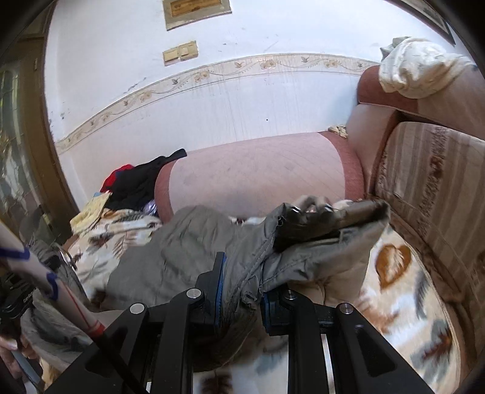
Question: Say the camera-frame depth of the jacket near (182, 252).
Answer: 33.2 cm

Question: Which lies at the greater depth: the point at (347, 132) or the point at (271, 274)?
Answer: the point at (347, 132)

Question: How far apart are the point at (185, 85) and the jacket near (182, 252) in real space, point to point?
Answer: 69.9 cm

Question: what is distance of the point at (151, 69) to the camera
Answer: 59.8 cm

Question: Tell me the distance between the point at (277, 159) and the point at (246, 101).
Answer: 32.5 cm

